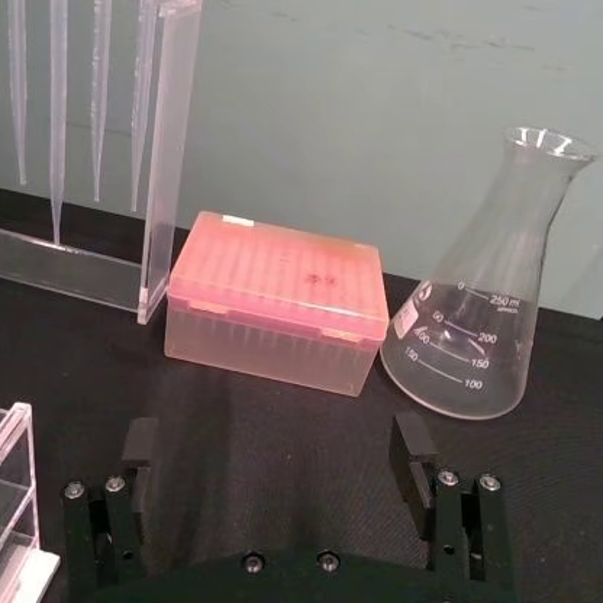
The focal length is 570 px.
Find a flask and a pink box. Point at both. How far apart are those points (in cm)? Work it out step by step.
Flask: at (479, 292), depth ≈ 29.2 cm
Pink box: at (276, 300), depth ≈ 29.6 cm
Difference in the image plane ≈ 10.4 cm
Depth difference = 29.6 − 29.2 = 0.4 cm
Distance = √(difference in the image plane² + depth difference²) = √(10.4² + 0.4²) = 10.4 cm
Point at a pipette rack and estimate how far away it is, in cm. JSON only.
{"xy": [38, 122], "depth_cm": 74.7}
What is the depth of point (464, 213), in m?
0.72
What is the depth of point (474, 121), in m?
0.66
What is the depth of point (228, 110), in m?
0.70
